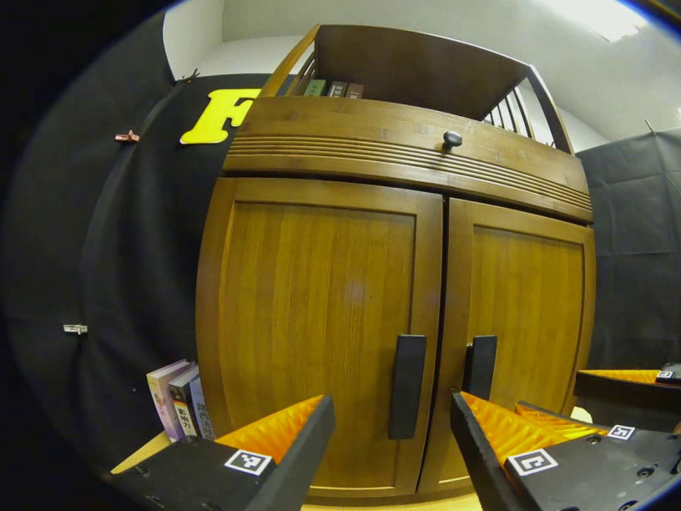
So how far away from us is the spot at (x=213, y=104) in this picture (meters)? A rough figure will do. -> roughly 0.78 meters
Compare the spot at (x=441, y=144) with the top shelf near (x=406, y=69): which one is closer to the camera? -> the spot at (x=441, y=144)
Distance to the spot at (x=295, y=113) exceeds distance to the spot at (x=445, y=296) by how much (meters)? A rough figure will do. -> roughly 0.04 meters
What's the z-distance of the spot at (x=385, y=474) from the camera (meters)? A rough figure will do. -> roughly 0.24 meters
Give me the direct distance from the top shelf near (x=406, y=69) to the spot at (x=425, y=184). Measure in meters. A rough figure will do. -> roughly 0.57 meters
Distance, the spot at (x=445, y=296) to the spot at (x=421, y=363) (meters)? A rough figure will do. -> roughly 0.09 meters
Find the depth of the spot at (x=425, y=184). Measure in meters. A rough figure will do. -> roughly 0.30 meters
Could you check if the spot at (x=421, y=363) is closer to the camera than 0.1 meters? (Y/N) -> N
